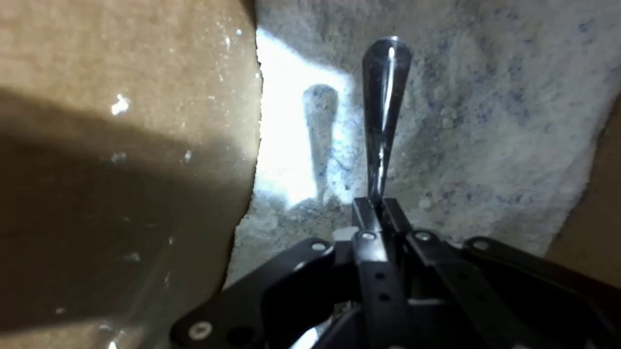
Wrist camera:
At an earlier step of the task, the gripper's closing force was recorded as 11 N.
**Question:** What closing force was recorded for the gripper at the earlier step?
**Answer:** The recorded closing force was 11 N.

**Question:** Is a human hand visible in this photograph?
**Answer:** No, none is visible.

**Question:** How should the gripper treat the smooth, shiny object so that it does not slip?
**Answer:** Maintain a firm, steady grip.

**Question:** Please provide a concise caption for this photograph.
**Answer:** A dark robotic gripper holds a shiny, tapered metal object above a mottled pale surface bordered by brown material.

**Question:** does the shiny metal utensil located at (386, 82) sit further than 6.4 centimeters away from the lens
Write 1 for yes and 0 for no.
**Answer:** 1

